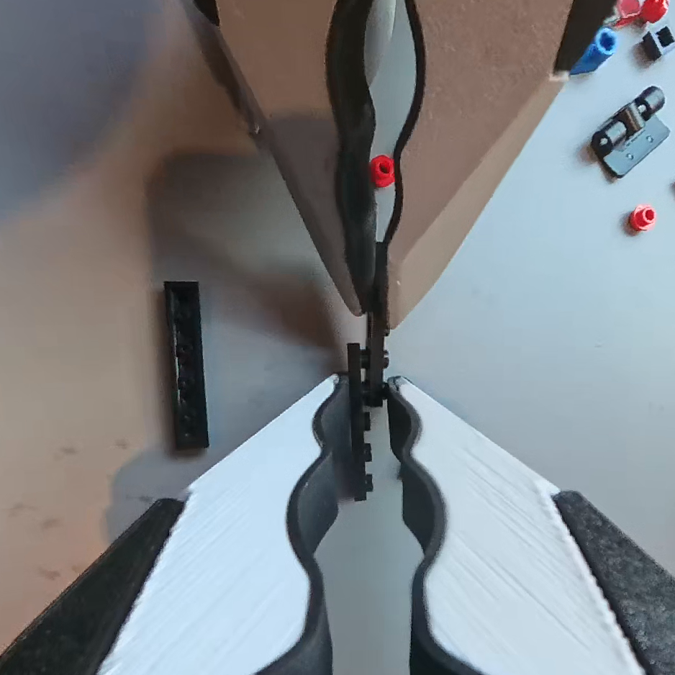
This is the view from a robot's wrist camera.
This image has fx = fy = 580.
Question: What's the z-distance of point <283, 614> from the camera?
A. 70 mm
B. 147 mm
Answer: A.

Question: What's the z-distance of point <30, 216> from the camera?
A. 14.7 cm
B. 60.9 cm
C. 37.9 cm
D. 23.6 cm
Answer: A.

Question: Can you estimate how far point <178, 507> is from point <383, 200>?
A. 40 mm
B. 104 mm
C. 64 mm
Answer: B.

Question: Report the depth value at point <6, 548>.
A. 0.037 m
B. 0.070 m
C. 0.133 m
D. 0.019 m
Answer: C.

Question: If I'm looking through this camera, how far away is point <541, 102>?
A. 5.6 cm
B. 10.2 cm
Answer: B.

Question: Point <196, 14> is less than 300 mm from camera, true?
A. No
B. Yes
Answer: B.

